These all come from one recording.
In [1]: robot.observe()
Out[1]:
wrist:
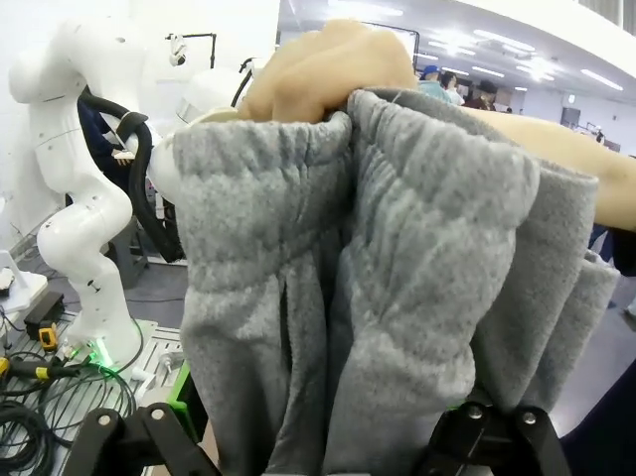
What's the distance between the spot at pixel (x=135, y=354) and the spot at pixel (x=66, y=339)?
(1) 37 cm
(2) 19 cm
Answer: (2) 19 cm
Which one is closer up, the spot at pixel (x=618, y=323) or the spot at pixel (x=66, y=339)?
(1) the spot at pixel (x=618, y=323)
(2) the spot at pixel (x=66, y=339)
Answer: (2) the spot at pixel (x=66, y=339)
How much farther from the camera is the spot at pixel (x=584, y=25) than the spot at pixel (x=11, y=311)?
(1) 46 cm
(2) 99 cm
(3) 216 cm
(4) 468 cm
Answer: (3) 216 cm
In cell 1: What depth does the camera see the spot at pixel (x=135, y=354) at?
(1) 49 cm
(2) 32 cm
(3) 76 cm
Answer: (3) 76 cm
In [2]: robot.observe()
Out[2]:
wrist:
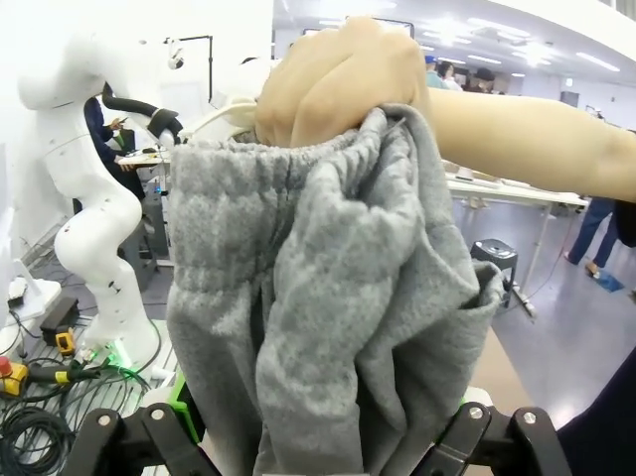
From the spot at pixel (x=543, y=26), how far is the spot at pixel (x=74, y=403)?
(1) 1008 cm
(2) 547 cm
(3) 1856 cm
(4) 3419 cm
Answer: (2) 547 cm
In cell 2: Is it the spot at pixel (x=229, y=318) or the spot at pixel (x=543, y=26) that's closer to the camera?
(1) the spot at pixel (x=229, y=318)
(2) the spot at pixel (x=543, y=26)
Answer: (1) the spot at pixel (x=229, y=318)
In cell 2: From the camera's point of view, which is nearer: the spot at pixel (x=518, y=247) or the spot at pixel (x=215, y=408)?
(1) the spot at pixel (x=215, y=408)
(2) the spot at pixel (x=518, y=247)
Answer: (1) the spot at pixel (x=215, y=408)
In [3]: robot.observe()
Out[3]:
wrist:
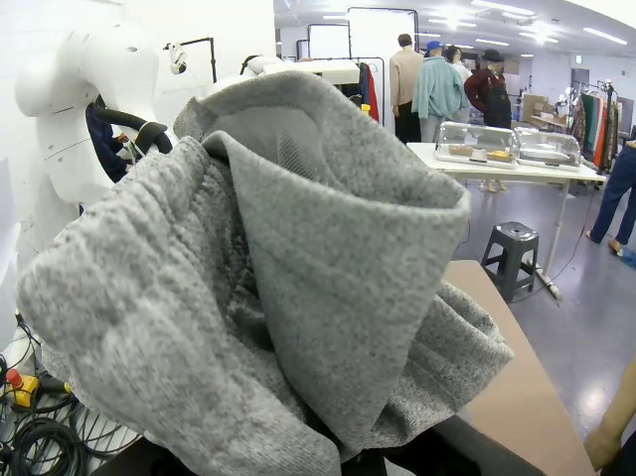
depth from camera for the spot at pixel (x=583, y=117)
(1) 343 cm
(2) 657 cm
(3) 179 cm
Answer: (1) 343 cm
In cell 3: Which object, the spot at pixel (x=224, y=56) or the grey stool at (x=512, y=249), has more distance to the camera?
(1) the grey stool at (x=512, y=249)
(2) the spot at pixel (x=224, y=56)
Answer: (2) the spot at pixel (x=224, y=56)
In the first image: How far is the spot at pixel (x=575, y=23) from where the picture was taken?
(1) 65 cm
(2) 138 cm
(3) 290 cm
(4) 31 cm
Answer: (3) 290 cm
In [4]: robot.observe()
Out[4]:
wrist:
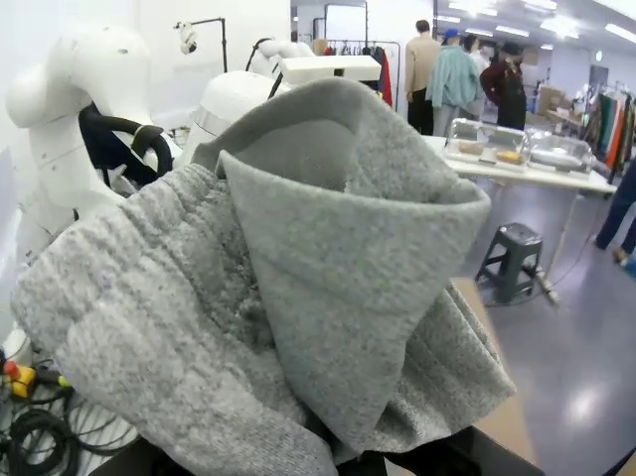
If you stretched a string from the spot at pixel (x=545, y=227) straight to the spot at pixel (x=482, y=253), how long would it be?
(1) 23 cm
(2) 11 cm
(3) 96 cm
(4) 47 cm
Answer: (3) 96 cm
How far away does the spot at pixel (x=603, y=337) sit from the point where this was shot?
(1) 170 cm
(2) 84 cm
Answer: (1) 170 cm
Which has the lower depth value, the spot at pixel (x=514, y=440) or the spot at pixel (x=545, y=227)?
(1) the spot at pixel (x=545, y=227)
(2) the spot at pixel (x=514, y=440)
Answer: (2) the spot at pixel (x=514, y=440)
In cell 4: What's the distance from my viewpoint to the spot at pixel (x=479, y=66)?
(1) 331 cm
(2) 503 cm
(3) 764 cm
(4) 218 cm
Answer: (1) 331 cm
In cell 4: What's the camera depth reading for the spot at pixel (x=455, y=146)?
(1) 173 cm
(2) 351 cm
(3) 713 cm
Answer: (1) 173 cm
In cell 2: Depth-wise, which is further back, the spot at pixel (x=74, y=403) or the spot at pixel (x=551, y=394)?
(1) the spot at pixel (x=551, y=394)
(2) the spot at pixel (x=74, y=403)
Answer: (1) the spot at pixel (x=551, y=394)
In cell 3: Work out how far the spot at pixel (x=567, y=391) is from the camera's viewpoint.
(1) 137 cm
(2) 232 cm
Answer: (1) 137 cm
